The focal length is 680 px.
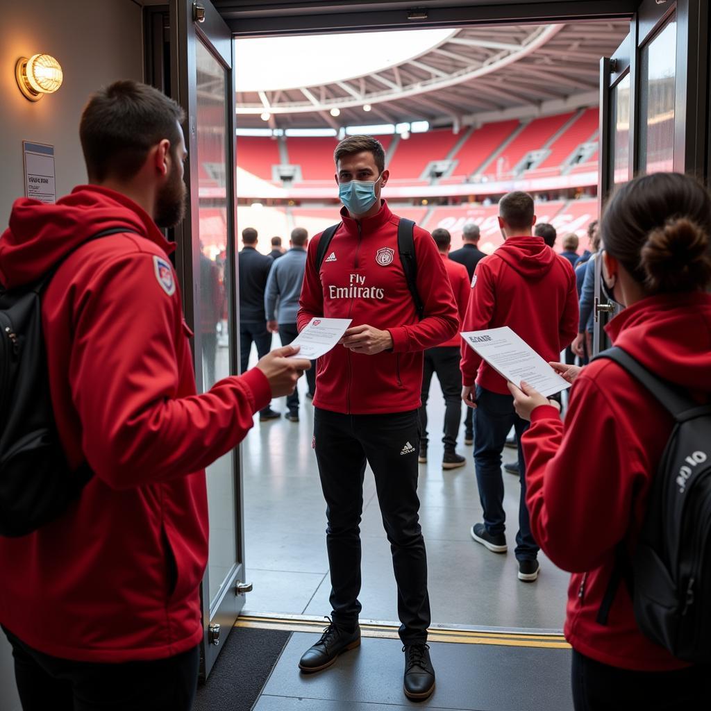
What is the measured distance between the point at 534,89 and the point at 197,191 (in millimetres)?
22212

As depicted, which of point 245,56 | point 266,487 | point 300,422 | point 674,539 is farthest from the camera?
point 245,56

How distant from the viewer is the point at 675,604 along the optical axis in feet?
3.49

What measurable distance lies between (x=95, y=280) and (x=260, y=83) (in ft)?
75.7

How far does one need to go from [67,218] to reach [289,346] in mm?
585

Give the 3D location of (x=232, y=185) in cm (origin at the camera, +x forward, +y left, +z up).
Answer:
(304, 55, 76)

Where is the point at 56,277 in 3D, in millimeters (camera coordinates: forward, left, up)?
(1178, 515, 135)

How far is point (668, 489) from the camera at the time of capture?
109cm

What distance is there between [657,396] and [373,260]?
1.53 meters

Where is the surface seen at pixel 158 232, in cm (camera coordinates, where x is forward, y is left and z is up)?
(133, 38, 24)

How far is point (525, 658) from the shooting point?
2.71 m

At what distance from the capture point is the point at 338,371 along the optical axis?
2541mm

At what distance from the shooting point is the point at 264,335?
24.0 ft

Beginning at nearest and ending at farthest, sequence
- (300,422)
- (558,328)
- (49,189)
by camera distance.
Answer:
(49,189) → (558,328) → (300,422)

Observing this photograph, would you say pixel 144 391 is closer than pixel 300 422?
Yes

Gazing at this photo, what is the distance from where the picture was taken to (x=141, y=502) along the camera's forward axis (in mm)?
1217

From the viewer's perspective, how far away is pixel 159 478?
1158mm

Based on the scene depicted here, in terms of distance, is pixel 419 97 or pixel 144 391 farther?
pixel 419 97

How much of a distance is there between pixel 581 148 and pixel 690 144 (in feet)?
72.0

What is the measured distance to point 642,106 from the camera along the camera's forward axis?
297cm

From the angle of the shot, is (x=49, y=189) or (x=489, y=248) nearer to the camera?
(x=49, y=189)

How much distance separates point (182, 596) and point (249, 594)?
84.5 inches

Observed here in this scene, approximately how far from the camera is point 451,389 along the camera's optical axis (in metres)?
5.50
